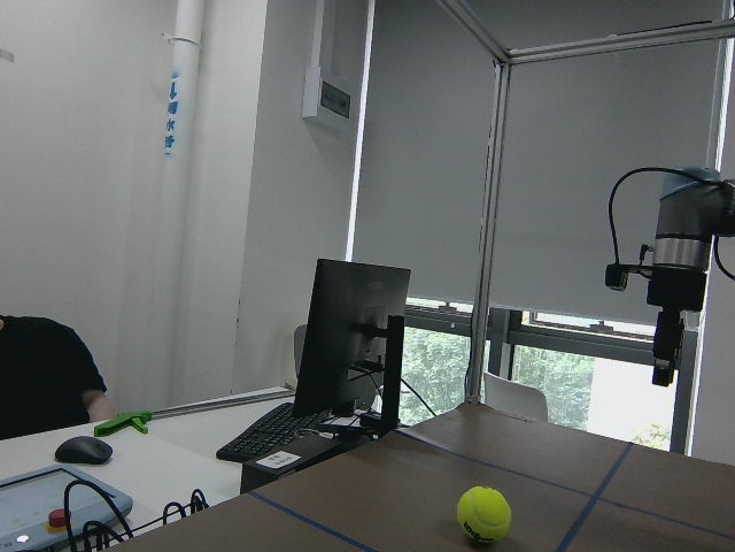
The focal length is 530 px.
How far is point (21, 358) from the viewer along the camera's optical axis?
1481mm

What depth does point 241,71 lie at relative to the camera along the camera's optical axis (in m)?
2.431

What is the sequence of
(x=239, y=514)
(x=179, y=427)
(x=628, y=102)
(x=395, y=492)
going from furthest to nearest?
(x=628, y=102), (x=179, y=427), (x=395, y=492), (x=239, y=514)

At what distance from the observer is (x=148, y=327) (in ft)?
8.331

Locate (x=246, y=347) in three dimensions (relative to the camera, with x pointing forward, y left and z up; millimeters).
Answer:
(2443, 556, -319)

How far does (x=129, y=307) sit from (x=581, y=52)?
2.272 meters

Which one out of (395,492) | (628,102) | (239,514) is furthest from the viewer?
(628,102)

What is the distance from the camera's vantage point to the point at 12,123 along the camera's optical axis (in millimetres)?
2194

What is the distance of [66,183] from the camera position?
239.1cm

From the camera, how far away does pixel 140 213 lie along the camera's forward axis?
2.627 metres

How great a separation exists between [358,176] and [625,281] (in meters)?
2.425

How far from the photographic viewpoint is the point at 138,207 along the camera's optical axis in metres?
2.637

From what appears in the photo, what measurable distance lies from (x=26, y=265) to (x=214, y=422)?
4.790 ft

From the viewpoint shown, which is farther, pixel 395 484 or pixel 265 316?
pixel 265 316

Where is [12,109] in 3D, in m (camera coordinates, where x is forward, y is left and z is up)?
(2.191, 1.470, 0.695)

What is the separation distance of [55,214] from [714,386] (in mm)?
2861

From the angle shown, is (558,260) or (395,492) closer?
(395,492)

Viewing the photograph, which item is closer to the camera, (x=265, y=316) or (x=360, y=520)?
(x=360, y=520)

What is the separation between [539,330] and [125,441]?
220.9cm

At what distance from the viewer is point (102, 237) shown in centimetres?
254.9

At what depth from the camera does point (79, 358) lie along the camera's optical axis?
5.401ft

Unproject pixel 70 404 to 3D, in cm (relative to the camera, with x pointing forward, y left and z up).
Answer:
(155.2, 86.7, -36.7)

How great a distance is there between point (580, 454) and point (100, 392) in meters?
1.394
